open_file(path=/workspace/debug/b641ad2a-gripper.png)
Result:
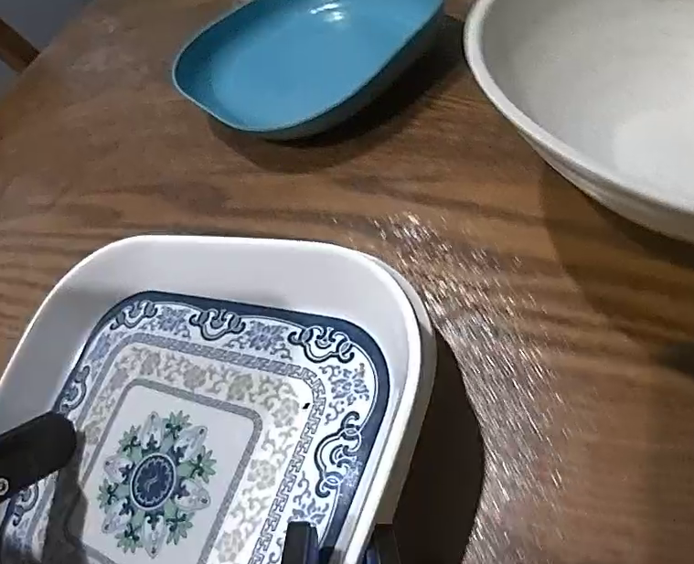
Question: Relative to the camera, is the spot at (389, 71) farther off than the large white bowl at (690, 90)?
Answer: Yes

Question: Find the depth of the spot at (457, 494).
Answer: 14.3 cm

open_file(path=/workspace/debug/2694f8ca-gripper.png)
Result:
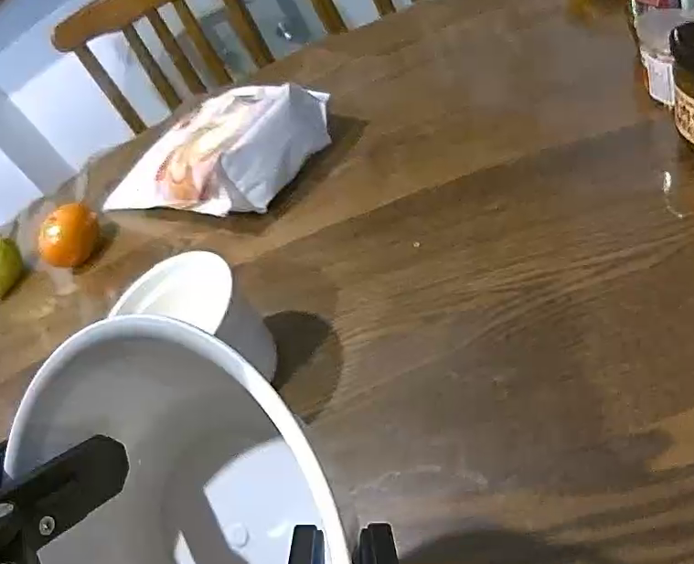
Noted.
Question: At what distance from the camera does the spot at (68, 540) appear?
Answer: 14.8 cm

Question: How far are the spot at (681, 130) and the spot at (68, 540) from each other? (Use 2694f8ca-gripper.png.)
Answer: 35.9 cm

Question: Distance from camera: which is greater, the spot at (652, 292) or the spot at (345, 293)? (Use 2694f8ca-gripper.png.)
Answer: The spot at (345, 293)

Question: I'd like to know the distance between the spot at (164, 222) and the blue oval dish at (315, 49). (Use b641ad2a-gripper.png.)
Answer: 12.2 cm

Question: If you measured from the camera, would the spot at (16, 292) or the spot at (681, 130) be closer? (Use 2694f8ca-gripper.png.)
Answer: The spot at (681, 130)

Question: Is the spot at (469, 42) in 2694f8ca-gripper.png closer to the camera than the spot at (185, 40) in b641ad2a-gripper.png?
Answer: No

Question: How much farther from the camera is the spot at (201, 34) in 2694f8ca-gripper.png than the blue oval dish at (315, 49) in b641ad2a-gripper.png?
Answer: 86.1 cm

